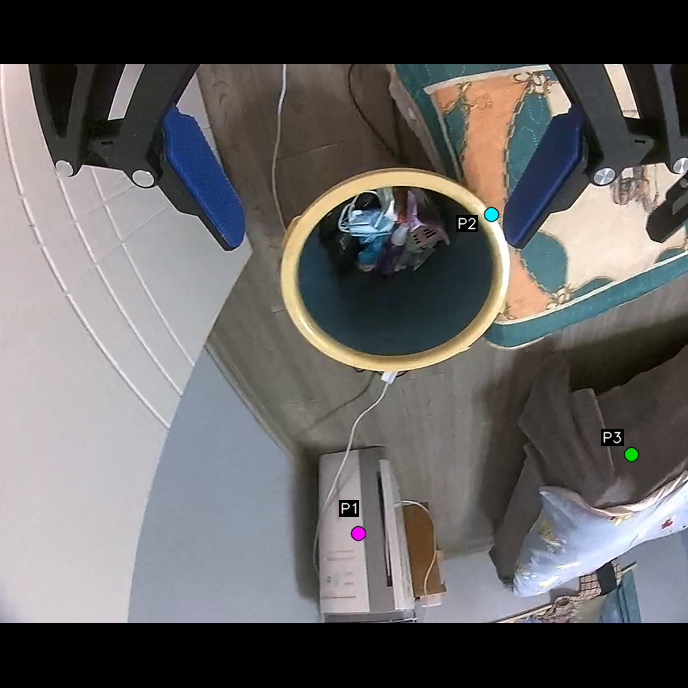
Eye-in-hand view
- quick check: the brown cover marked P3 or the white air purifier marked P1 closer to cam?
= brown cover
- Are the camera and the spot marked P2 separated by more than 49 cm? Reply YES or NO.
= NO
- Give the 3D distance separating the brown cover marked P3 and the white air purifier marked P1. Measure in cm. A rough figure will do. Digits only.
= 80
